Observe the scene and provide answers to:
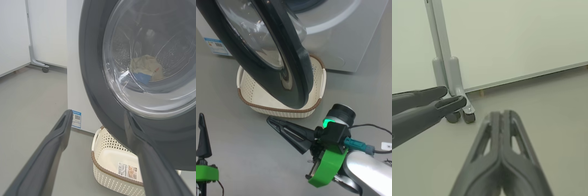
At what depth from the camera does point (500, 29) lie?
3.707ft

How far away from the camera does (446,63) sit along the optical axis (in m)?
1.141

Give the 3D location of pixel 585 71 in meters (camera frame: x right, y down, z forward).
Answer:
(0.537, -0.150, 1.525)

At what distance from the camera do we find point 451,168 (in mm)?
909

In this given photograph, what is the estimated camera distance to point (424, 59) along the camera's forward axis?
1.121 meters

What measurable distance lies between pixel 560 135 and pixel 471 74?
0.458 meters

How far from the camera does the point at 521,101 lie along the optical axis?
1.285m

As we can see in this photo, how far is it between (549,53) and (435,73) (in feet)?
1.679

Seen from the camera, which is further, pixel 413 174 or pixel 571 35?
pixel 571 35

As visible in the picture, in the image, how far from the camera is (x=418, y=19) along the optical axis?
1.047 meters

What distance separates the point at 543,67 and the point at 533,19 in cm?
22.7

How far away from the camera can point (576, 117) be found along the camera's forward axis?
1.102 meters

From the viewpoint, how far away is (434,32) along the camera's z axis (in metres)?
1.080

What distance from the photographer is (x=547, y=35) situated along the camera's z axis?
1190 mm

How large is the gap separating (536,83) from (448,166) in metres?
0.720

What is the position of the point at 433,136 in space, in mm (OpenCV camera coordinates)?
(-220, 152, 1090)

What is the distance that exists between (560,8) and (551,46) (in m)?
0.169

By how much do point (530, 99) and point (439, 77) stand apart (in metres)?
0.429

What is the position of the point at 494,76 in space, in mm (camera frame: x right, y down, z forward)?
(18, -93, 1222)
